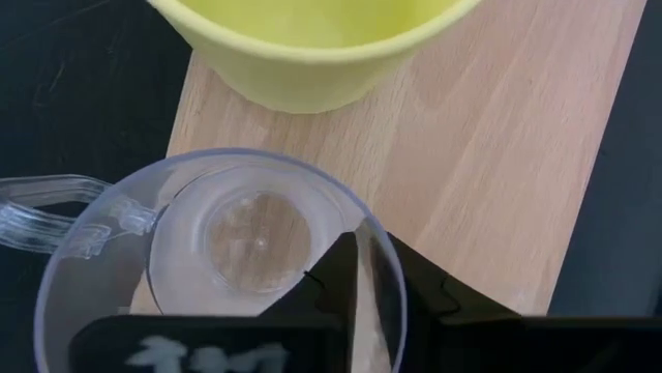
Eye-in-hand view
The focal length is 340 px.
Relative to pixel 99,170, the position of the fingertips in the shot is lower.
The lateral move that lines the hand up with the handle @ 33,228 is 0.155 m to the left.
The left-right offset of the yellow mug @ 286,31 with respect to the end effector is 0.029 m to the left.
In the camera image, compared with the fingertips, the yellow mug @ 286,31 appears higher.
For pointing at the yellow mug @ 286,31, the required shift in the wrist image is up.
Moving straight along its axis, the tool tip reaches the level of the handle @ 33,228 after 0.047 m.
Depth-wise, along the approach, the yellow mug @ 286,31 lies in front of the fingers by 0.059 m.
